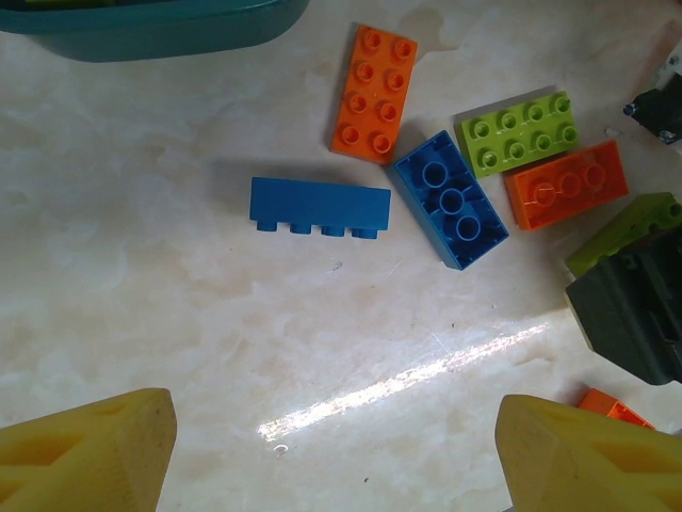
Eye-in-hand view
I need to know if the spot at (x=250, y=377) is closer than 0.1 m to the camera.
no
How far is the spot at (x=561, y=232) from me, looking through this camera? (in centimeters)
24.3 cm
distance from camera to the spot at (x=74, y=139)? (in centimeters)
20.2 cm
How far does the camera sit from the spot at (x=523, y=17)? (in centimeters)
23.0 cm
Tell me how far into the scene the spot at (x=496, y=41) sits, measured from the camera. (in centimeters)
22.9 cm
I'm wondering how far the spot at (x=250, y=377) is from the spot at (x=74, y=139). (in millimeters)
148 mm
